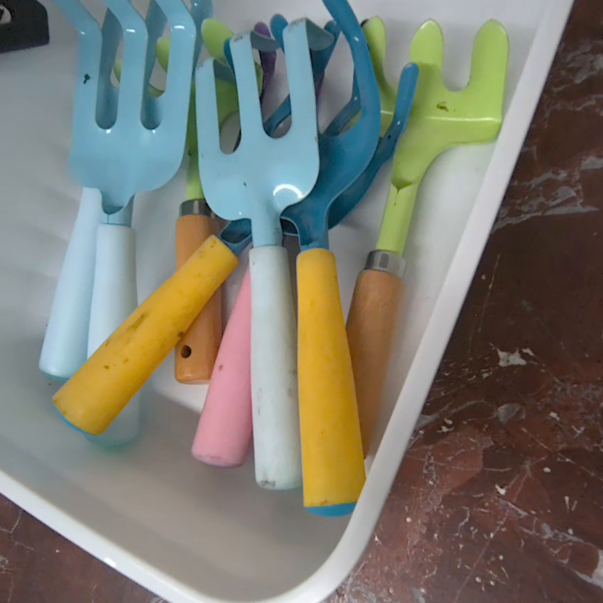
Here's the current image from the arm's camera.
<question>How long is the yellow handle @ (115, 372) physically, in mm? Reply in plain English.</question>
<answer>It's 99 mm long.</answer>
